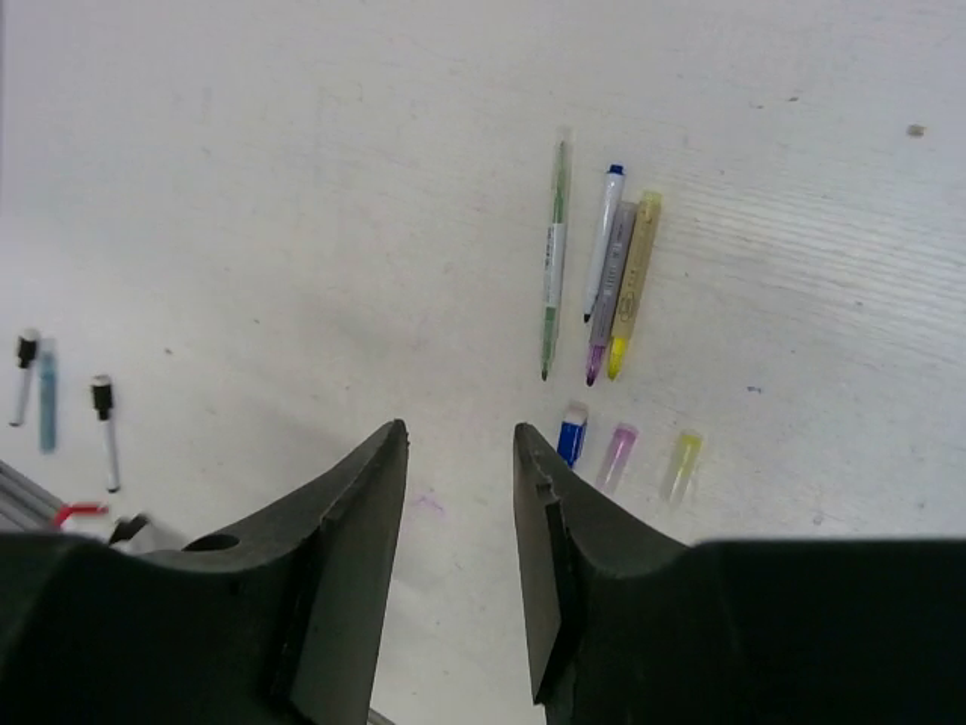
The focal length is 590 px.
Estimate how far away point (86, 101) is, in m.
0.498
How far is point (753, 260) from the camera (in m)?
0.309
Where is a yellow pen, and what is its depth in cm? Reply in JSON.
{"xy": [649, 212], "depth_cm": 31.7}
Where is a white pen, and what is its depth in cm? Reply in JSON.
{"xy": [615, 177], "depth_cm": 32.5}
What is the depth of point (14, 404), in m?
0.603
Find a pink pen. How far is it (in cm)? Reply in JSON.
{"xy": [619, 452], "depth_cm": 35.3}
